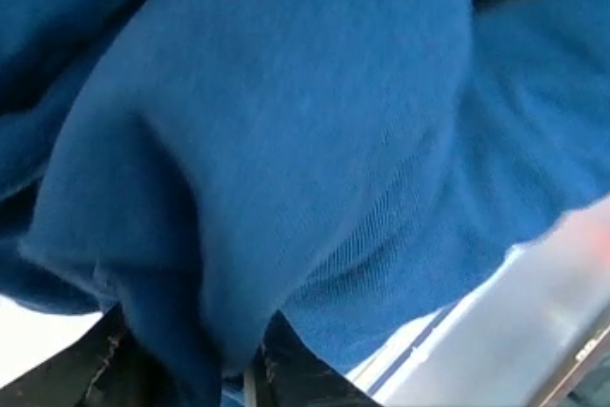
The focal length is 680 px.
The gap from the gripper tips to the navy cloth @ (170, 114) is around 6.3 cm.
